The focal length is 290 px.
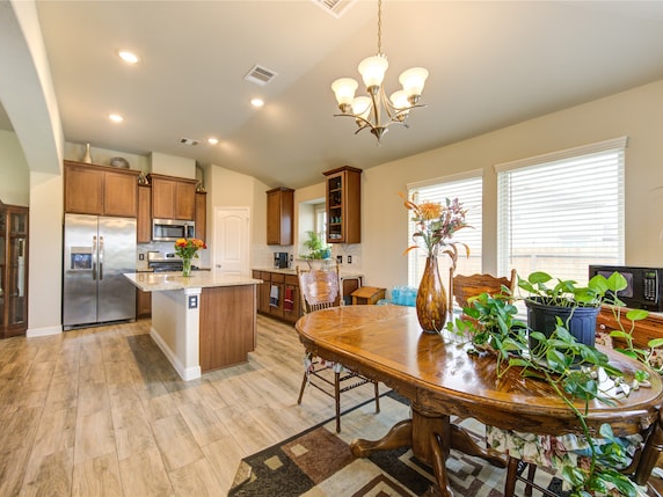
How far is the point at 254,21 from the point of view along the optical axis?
229 cm

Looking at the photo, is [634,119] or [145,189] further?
[145,189]

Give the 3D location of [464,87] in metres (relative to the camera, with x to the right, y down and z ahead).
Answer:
(1.16, -1.42, 2.61)

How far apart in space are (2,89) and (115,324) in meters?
3.40

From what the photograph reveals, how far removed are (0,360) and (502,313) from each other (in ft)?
15.1

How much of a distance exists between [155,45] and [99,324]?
13.4 feet

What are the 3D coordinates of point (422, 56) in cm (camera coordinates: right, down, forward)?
(74, -159, 243)

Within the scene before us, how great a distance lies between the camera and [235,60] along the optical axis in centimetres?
275

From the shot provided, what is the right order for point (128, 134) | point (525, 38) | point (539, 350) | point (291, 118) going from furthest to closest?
point (128, 134) → point (291, 118) → point (525, 38) → point (539, 350)

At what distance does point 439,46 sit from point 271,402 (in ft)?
10.2

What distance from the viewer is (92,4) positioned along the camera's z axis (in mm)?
2138

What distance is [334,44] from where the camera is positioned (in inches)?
100

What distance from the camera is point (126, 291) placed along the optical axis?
4577 mm

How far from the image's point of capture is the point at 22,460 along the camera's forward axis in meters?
1.61

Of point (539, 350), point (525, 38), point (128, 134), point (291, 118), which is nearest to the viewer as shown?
point (539, 350)

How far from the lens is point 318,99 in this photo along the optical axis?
3220 millimetres

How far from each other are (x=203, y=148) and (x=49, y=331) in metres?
3.52

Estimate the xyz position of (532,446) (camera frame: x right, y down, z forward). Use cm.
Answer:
(65, 65, 97)

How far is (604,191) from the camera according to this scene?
2396mm

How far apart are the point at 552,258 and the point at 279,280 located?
12.1 ft

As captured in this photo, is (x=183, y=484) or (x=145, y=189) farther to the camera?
(x=145, y=189)

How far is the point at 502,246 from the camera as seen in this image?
300 centimetres

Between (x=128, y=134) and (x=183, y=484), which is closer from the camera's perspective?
(x=183, y=484)
